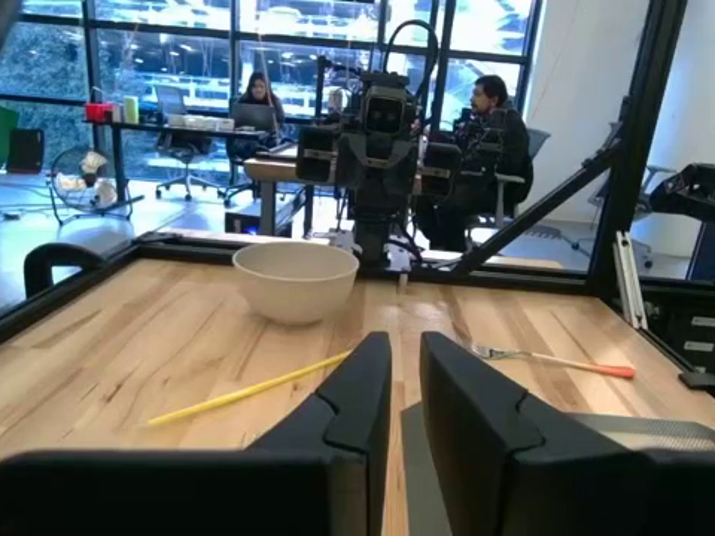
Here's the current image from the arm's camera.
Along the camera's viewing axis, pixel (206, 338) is 0.535 metres out.
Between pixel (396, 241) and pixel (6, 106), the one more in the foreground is pixel (396, 241).
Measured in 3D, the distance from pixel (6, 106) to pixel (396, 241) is 4.803 metres.
